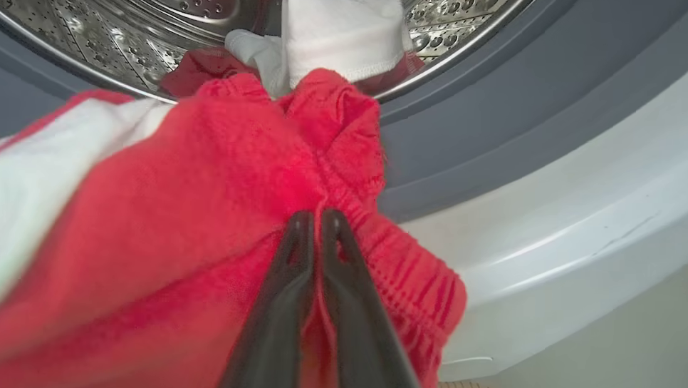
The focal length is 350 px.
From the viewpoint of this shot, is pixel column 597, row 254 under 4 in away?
No
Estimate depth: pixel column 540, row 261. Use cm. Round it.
19
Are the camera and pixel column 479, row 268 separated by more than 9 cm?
Yes
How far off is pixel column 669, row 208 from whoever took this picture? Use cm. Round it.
17
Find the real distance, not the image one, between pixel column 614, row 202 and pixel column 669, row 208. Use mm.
30
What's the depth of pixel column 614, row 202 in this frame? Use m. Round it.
0.17
